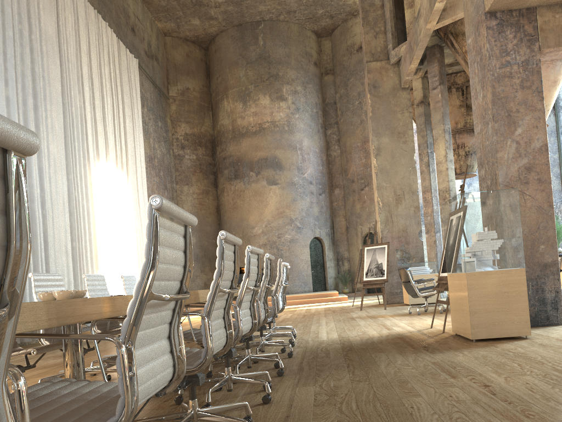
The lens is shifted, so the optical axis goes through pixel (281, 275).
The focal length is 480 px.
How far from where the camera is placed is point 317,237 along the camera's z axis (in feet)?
66.3

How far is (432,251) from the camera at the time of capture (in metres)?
13.7

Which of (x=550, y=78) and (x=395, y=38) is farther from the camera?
(x=395, y=38)

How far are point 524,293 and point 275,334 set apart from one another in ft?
9.18

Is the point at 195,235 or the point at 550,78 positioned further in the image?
the point at 195,235

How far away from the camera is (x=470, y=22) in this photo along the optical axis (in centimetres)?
639

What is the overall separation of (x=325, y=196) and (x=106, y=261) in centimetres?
1082

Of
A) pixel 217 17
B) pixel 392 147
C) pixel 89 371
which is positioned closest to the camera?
pixel 89 371

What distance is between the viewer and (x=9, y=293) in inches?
28.8

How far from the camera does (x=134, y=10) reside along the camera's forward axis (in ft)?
55.4

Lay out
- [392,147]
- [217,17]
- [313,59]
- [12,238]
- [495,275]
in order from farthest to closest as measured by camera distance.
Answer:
[313,59]
[217,17]
[392,147]
[495,275]
[12,238]

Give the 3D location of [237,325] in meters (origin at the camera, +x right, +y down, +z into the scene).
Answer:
(-0.27, 0.31, 3.03)

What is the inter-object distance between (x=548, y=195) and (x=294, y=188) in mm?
14411

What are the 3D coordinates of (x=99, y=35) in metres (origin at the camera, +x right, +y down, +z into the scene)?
(-5.03, -6.67, 13.36)

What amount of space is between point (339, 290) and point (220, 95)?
32.3 feet

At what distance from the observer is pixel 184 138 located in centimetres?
2045

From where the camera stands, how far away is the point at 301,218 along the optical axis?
1976 centimetres

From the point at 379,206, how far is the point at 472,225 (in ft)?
138

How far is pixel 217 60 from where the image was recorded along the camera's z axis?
67.7ft

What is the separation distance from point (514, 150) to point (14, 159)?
20.3 feet

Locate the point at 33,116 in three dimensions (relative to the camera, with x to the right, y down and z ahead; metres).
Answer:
(-5.09, -3.28, 9.92)

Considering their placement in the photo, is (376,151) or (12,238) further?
(376,151)

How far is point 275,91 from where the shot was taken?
64.6 ft
